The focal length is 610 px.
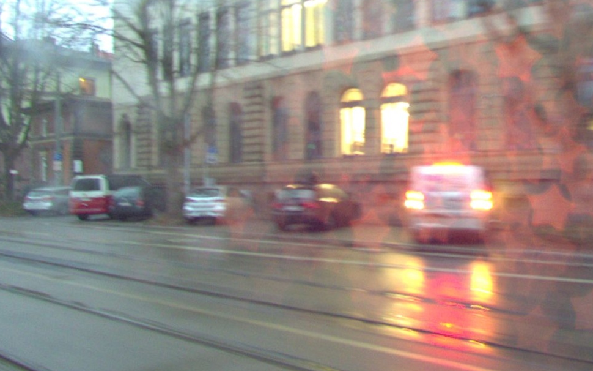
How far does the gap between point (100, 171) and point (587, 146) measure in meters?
40.3

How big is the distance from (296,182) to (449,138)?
7966 millimetres

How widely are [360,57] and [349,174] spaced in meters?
4.69

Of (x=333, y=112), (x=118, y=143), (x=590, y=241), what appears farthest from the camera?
(x=118, y=143)

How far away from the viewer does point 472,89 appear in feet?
81.7

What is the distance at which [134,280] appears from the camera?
11.0 meters

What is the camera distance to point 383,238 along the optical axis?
18.9 m

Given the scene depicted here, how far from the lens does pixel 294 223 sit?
61.6 feet

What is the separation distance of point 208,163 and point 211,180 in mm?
3969

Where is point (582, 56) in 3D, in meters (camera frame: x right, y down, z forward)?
(6.54, -2.88, 13.20)

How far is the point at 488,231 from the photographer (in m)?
14.1

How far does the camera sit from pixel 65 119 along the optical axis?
40.1 m

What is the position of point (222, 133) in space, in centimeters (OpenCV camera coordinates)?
(-367, -261, 3185)

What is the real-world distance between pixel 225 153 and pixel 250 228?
23.9 feet

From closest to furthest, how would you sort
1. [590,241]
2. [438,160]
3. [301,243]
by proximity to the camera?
[590,241], [301,243], [438,160]

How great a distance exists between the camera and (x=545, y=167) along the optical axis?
753 inches

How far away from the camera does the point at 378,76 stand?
79.7 feet

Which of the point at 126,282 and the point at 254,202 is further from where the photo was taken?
the point at 254,202

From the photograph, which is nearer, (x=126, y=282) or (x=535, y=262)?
(x=126, y=282)

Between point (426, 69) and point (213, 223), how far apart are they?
9587 mm

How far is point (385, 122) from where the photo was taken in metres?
24.8

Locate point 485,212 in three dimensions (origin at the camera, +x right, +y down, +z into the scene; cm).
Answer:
(461, 64, 1441)

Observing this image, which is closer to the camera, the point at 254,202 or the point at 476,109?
the point at 476,109
